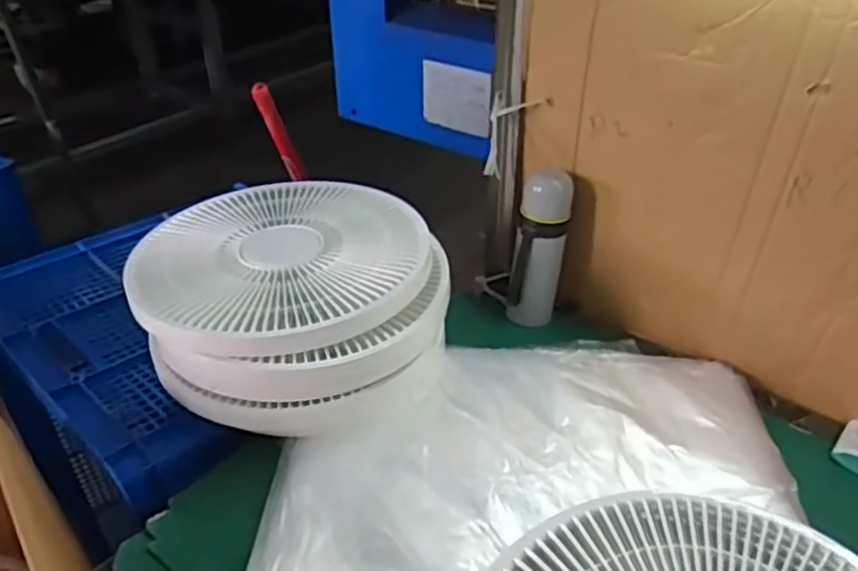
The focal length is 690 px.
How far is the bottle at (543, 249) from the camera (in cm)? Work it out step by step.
Edges: (553, 169), (525, 327)
Physical span: about 22.0 cm
Span in pixels = sqrt((553 - 525)^2 + (327 - 169)^2) = 160 px
Distance from the camera = focal length * physical span / span in pixels = 690 * 22.0 / 160 = 94.9 cm
